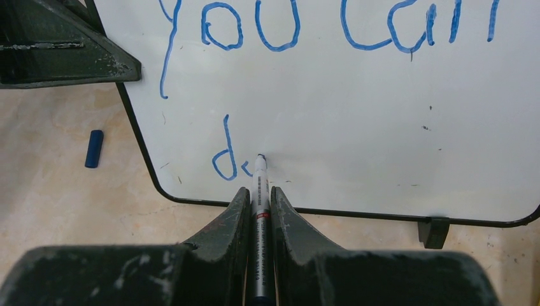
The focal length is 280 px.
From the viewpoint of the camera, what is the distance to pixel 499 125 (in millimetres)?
170

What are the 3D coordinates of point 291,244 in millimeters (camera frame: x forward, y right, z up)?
(76, 6, -25)

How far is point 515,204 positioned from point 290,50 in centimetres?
19.6

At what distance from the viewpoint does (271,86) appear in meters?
0.180

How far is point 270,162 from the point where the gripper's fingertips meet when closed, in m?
0.066

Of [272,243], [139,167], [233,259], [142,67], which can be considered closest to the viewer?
[233,259]

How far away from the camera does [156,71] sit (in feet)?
0.614

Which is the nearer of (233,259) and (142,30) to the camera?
(233,259)

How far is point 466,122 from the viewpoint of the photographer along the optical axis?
173mm

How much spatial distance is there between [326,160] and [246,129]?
64 mm

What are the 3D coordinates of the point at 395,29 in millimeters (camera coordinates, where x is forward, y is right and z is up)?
(151, 69, 70)

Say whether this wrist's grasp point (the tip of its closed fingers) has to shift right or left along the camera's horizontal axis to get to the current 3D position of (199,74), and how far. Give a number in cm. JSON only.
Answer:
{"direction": "left", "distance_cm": 4.3}

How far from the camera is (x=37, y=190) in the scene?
297 millimetres

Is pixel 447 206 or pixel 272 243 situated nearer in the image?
pixel 272 243

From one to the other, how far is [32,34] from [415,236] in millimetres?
313

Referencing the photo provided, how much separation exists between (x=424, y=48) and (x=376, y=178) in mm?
94

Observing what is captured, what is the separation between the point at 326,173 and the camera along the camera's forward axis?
0.210 m

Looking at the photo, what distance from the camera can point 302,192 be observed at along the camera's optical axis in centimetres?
22.4

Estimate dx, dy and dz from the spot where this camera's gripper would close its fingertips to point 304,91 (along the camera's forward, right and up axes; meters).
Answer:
(0.030, 0.026, 0.062)

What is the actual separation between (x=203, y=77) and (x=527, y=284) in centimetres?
29.3

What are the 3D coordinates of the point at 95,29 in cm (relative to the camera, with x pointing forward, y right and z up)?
(17.5, -11.3, 8.1)

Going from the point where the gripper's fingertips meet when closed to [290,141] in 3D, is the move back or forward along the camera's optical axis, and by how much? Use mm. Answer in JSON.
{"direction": "forward", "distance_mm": 52}

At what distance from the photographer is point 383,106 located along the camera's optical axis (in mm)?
176

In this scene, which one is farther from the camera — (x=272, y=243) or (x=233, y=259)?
(x=272, y=243)

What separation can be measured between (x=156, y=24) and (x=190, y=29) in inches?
0.87

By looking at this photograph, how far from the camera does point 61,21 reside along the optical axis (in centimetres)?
16.3

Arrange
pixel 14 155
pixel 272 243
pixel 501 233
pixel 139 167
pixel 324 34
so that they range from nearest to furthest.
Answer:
pixel 272 243 < pixel 324 34 < pixel 501 233 < pixel 139 167 < pixel 14 155
